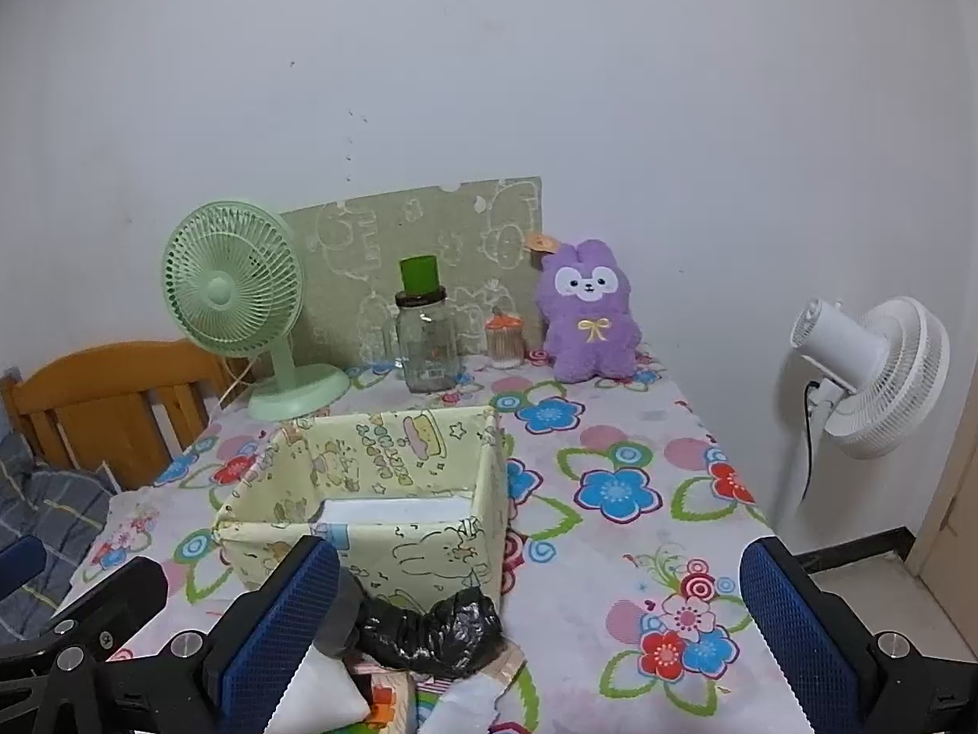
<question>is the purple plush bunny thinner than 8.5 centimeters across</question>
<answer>no</answer>
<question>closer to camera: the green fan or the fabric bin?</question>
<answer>the fabric bin</answer>
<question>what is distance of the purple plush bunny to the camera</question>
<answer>66.4 centimeters</answer>
